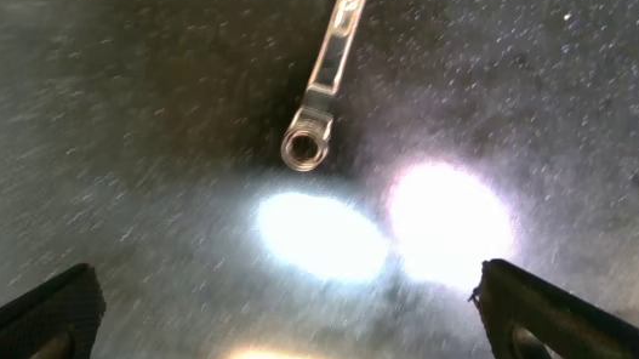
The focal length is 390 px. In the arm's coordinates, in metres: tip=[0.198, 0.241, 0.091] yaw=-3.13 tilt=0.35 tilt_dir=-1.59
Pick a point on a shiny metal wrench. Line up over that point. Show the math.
Shiny metal wrench: at (306, 140)
Where the gripper would land: (291, 197)
Error right in the image ≈ 0.006 m
Error up in the image ≈ 0.027 m
Image right, in the arm's axes = (cos(yaw), sin(yaw)) = (cos(-3.13), sin(-3.13)) = (-1.000, -0.012)
Image up, in the arm's axes = (-sin(yaw), cos(yaw)) = (0.012, -1.000)
Move = error right × image right + error up × image up = 0.006 × (-1.000, -0.012) + 0.027 × (0.012, -1.000) = (-0.006, -0.027) m
New position = tip + move = (0.198, 0.241) + (-0.006, -0.027) = (0.192, 0.214) m
Distance to move = √((-0.006)² + (-0.027)²) = 0.028 m
Lined up already (within 0.02 m)? 0.028 ≥ 0.02, so no
